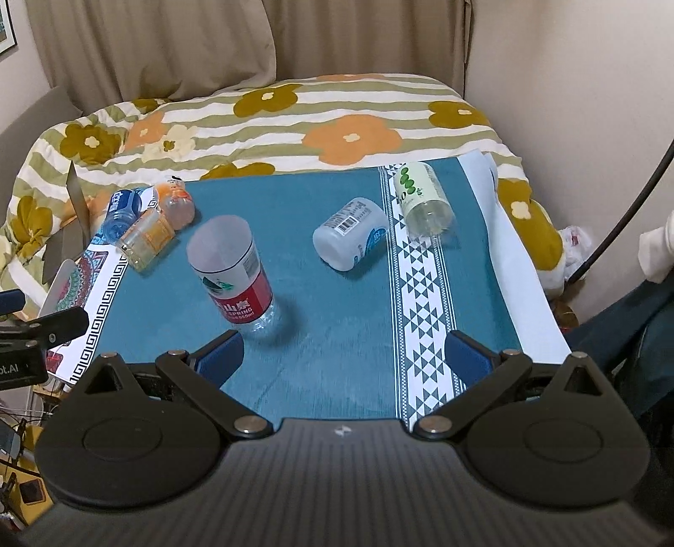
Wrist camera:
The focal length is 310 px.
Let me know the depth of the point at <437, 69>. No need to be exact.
Around 1.32m.
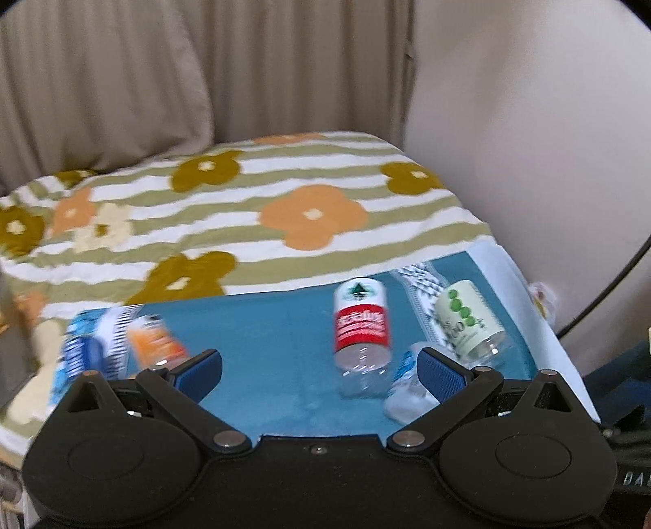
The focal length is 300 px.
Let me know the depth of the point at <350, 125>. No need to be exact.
Around 1.35m.
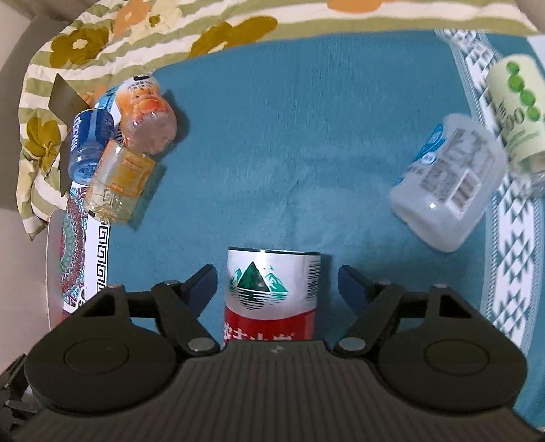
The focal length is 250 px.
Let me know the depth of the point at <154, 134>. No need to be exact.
Around 0.23m.
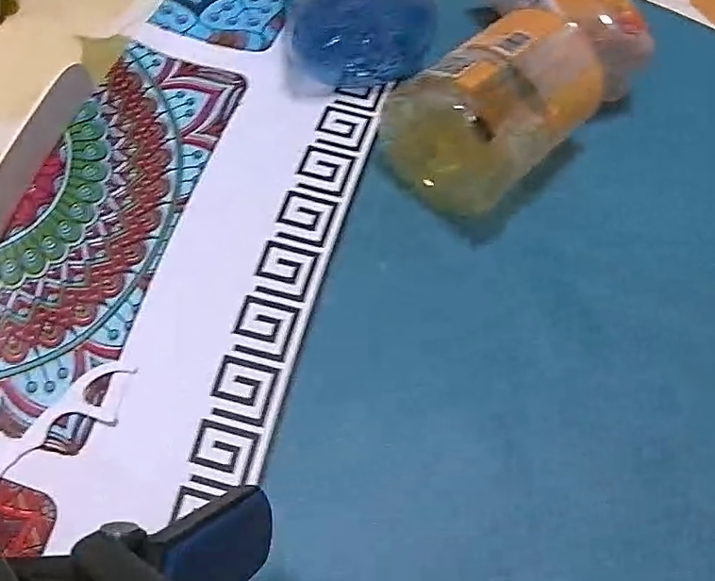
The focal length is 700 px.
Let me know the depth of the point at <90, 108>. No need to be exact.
Around 0.29m.
